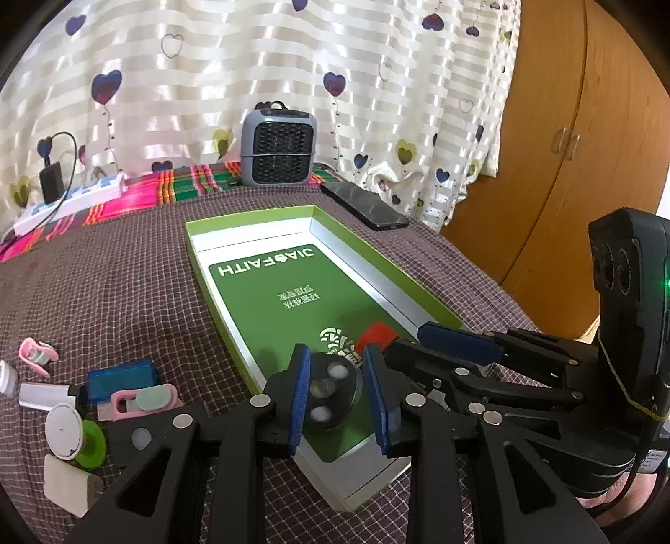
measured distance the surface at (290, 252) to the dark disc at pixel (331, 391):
16.3 centimetres
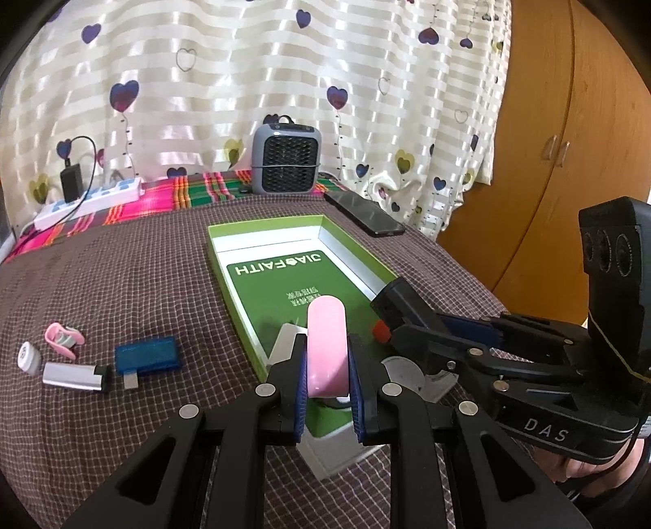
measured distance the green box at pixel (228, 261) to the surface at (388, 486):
24.7 centimetres
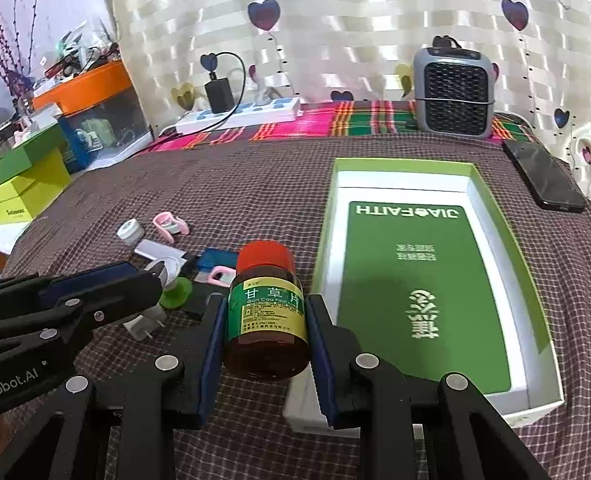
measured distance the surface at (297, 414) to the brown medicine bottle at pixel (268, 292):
6.4 centimetres
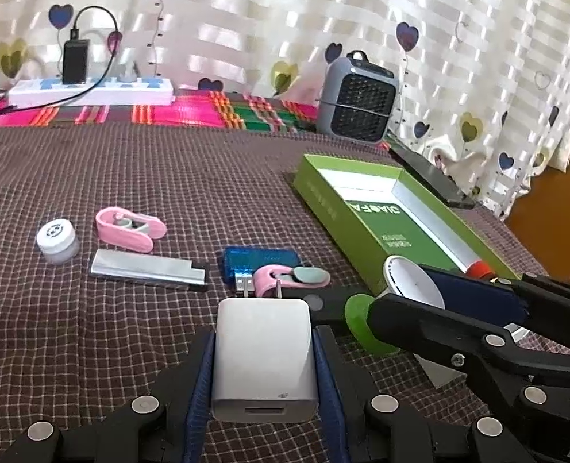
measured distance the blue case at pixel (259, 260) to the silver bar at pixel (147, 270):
7.5 centimetres
